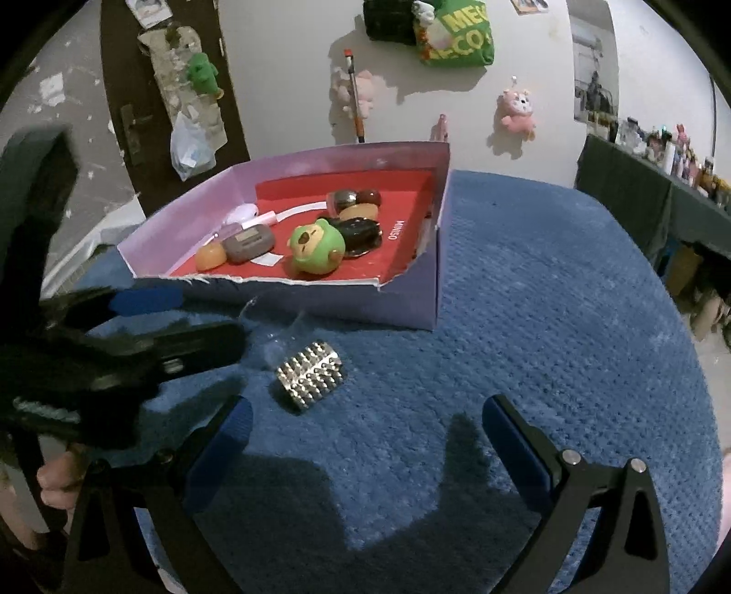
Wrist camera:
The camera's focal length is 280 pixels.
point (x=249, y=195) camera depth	0.35 m.
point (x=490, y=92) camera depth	0.81 m.
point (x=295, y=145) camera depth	1.18 m.
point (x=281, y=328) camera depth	0.17 m.
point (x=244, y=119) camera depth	1.08 m.
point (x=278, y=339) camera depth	0.16 m.
